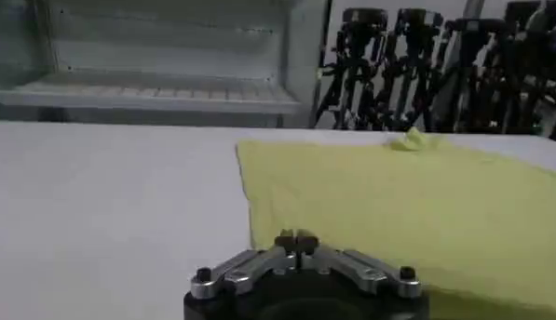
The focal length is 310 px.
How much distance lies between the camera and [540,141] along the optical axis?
702 millimetres

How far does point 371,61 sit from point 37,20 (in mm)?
1199

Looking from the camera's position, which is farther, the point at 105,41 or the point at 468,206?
the point at 105,41

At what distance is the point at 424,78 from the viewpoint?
1.369 m

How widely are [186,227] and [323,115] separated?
121.3 centimetres

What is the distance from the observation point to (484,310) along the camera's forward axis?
0.778 feet

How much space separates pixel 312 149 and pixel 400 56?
1002mm

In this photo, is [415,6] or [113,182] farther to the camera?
[415,6]

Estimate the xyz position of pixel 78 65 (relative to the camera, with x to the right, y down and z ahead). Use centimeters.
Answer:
(-78.0, -36.9, 119.9)

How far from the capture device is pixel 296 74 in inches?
44.45

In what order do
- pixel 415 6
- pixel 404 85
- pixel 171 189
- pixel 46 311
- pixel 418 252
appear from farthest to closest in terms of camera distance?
pixel 415 6 → pixel 404 85 → pixel 171 189 → pixel 418 252 → pixel 46 311

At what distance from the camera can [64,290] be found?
222 mm

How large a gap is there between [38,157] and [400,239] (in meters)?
0.462

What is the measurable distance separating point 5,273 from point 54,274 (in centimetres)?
3.5

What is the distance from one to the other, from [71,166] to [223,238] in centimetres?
24.3

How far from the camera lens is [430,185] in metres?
0.436

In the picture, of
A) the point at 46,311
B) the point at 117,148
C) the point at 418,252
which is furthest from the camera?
the point at 117,148

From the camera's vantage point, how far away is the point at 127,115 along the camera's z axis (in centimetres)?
127.5

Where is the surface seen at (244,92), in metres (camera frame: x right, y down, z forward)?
(-0.125, -0.250, 1.145)

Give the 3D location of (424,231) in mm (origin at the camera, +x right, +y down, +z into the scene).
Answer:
(158, 77, 330)

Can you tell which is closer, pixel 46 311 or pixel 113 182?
pixel 46 311

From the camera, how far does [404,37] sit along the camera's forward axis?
4.228ft

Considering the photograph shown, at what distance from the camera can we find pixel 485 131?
1.289 m
